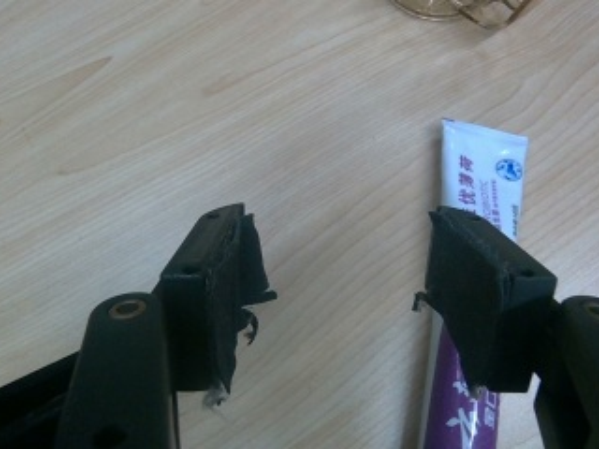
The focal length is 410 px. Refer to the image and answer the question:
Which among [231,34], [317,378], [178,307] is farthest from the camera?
[231,34]

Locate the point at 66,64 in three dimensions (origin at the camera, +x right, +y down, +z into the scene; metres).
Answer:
(-0.138, -0.095, 0.239)

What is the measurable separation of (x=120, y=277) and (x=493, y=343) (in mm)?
180

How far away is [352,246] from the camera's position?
202 millimetres

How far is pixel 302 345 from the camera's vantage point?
0.191 metres

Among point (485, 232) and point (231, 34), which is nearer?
point (485, 232)

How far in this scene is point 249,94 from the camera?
0.746 ft

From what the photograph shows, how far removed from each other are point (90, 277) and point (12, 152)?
0.293ft

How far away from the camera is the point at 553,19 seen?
0.232 metres

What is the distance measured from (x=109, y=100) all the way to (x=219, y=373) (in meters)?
0.206

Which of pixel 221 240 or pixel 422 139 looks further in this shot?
pixel 422 139

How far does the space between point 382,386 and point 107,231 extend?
0.156 meters

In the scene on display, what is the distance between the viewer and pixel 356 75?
227 mm

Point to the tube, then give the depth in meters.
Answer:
[480,184], 0.193 meters

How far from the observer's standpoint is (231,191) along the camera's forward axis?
0.697 feet

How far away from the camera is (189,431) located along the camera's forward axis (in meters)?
0.183

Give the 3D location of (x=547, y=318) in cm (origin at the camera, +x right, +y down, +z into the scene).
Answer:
(4.5, 1.7, 7.3)

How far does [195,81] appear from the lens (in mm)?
232
